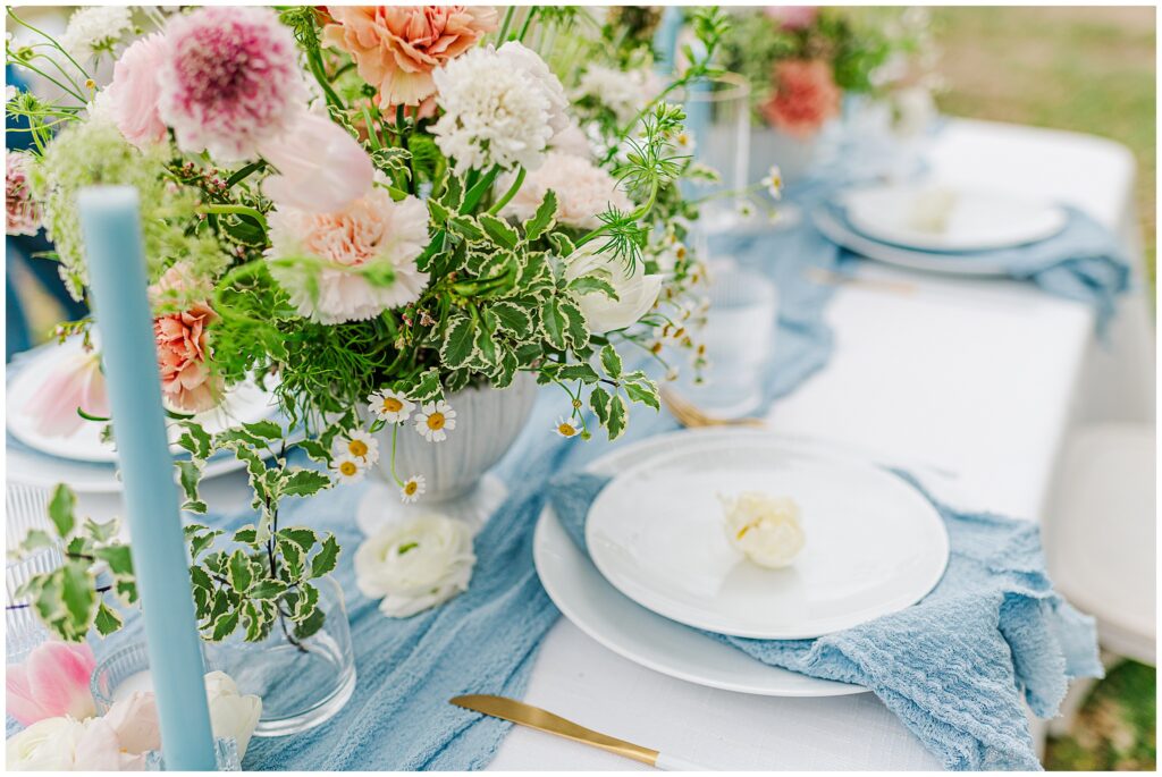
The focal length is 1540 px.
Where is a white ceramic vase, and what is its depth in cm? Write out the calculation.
Position in the image: (452, 458)
Edge pixels: (359, 526), (536, 391)
Size in the image = sqrt((536 - 359)^2 + (526 - 391)^2) = 223 px
Physical size: about 13.4 cm
Distance = focal length * physical size / size in the image = 1540 * 13.4 / 223 = 92.5 cm
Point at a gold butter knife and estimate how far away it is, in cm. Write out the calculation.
Position in the image: (570, 731)
Edge pixels: (448, 700), (714, 770)
Size in the image = sqrt((714 - 448)^2 + (770 - 700)^2) = 275 px
Physical size: about 14.5 cm
Distance = focal length * physical size / size in the image = 1540 * 14.5 / 275 = 81.2 cm
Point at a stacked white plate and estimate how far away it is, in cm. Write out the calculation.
Position in the image: (722, 589)
Edge pixels: (537, 568), (945, 543)
Size in the image = sqrt((945 - 537)^2 + (568 - 543)^2) = 409 px
Physical size: about 24.2 cm
Distance = focal length * physical size / size in the image = 1540 * 24.2 / 409 = 91.1 cm
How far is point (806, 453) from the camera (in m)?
1.015
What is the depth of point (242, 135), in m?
0.667
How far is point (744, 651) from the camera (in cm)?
84.4
